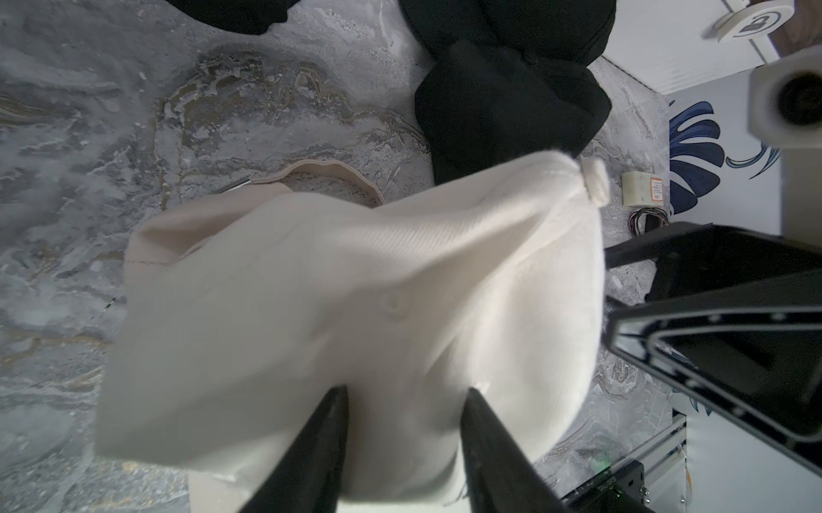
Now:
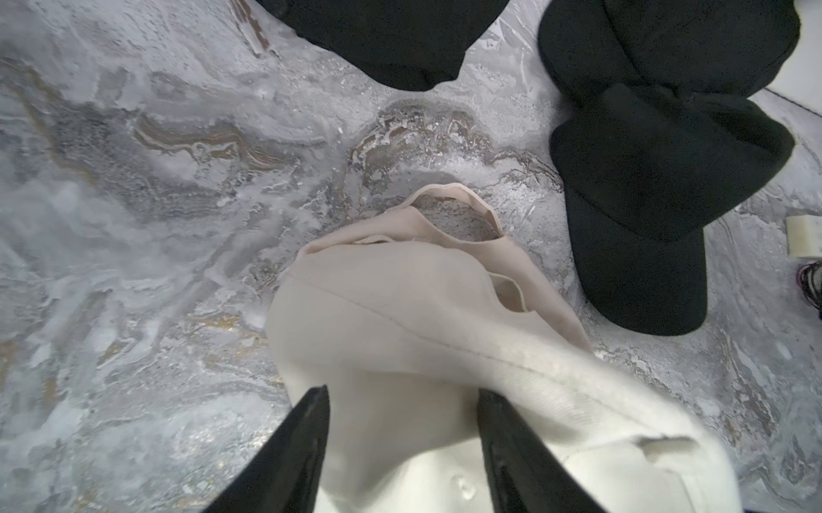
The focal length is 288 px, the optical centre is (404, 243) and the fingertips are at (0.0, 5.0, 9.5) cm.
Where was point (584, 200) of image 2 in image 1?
[446, 160]
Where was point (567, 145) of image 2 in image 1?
[423, 101]
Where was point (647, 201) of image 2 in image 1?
[491, 156]
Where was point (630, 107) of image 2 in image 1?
[474, 65]
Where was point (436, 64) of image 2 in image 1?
[261, 1]
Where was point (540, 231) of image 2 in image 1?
[406, 192]
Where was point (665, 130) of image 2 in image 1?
[501, 88]
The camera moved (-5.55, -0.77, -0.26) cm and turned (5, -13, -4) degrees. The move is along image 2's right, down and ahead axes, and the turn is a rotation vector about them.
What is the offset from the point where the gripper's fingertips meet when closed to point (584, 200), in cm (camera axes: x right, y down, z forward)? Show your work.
In image 1: (446, 160)
Lens distortion: small
Corrected for the turn = (446, 160) rotated by (-5, 13, 4) degrees = (520, 188)
Shift in x = 520 − 584 = -64 px
Pixels from centre = 520 − 404 = 116 px
Depth = (focal length × move right − pixels from centre × move ahead) ÷ shift = (288 × (-5.55) − 116 × (-0.26)) ÷ (-64) = (-1598.4 − (-30.16)) ÷ (-64) = -1568.24 ÷ (-64) = 24.5 cm
Right of the camera ≈ 15.3 cm
Down from the camera ≈ -3.4 cm
From the fingertips = (right, down, depth) − fingertips = (15.3, -3.4, 24.5) − (0.0, 5.0, 9.5) = (15.3, -8.4, 15.0) cm
Between the fingers? no
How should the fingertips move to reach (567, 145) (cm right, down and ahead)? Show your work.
In image 1: (423, 101)
Lens distortion: small
Corrected for the turn = (423, 101) rotated by (-5, 13, 4) degrees = (498, 129)
Shift in x = 498 − 567 = -69 px
Pixels from centre = 498 − 404 = 94 px
Depth = (focal length × move right − pixels from centre × move ahead) ÷ shift = (288 × (-5.55) − 94 × (-0.26)) ÷ (-69) = (-1598.4 − (-24.44)) ÷ (-69) = -1573.96 ÷ (-69) = 22.8 cm
Right of the camera ≈ 12.9 cm
Down from the camera ≈ -7.3 cm
From the fingertips = (right, down, depth) − fingertips = (12.9, -7.3, 22.8) − (0.0, 5.0, 9.5) = (12.9, -12.3, 13.3) cm
Between the fingers? no
